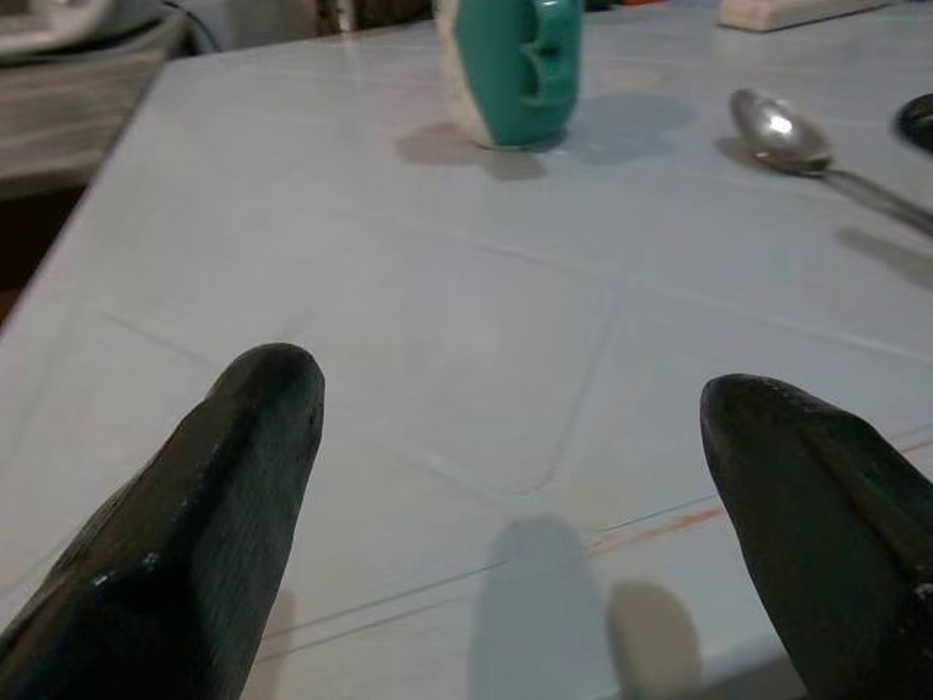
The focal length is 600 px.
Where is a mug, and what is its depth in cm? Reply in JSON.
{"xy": [518, 66], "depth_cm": 29.6}
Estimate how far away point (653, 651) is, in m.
0.121
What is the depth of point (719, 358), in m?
0.189
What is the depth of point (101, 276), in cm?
26.2
